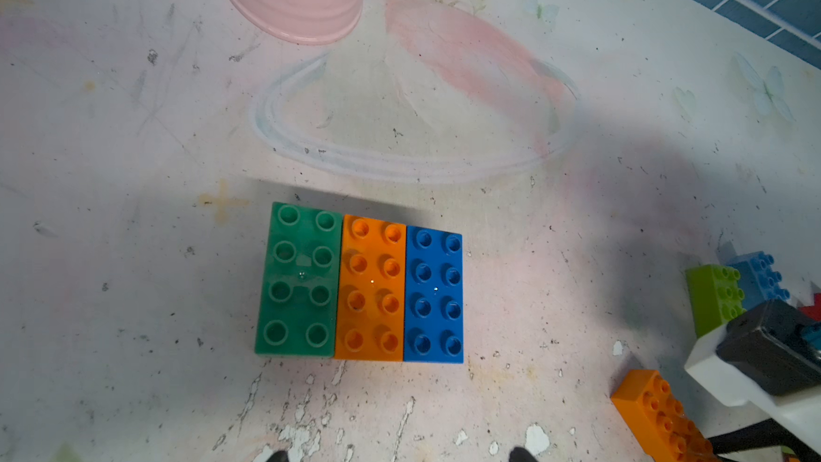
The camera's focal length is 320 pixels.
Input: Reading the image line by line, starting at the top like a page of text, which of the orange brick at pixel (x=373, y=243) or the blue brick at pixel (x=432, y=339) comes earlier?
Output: The orange brick.
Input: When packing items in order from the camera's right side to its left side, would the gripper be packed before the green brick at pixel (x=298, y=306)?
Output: Yes.
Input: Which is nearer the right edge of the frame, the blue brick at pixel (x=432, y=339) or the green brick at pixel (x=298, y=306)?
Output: The blue brick.
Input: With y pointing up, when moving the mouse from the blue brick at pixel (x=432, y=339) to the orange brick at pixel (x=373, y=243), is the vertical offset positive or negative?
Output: Positive.
